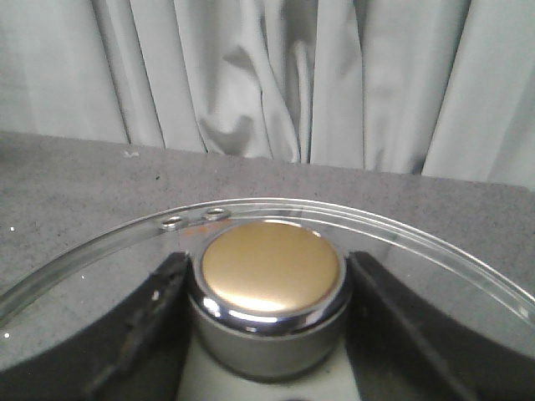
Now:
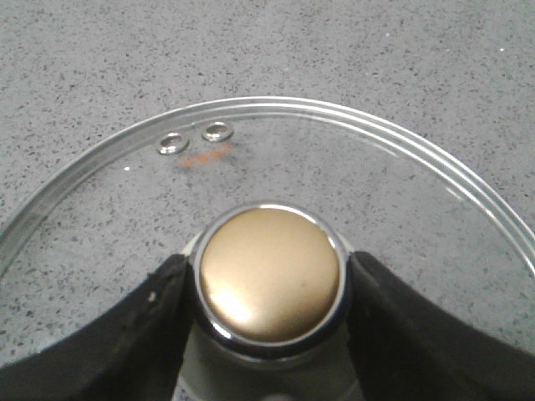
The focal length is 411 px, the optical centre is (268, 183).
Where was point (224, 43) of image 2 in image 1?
hidden
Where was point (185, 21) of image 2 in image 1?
hidden
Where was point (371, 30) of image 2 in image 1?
hidden
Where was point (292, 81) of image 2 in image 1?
hidden
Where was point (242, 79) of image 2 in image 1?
hidden
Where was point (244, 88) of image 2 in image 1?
hidden
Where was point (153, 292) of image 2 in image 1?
on the gripper
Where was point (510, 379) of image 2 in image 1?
on the gripper
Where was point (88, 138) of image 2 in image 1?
hidden
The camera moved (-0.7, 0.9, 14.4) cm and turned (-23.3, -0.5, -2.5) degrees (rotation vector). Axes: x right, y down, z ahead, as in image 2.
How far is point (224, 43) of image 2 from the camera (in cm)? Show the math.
Match in image 1: hidden, so can't triangulate
Depth ~ 27.4 cm
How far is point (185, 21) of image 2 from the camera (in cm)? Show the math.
Match in image 1: hidden, so can't triangulate
Depth ~ 28.6 cm
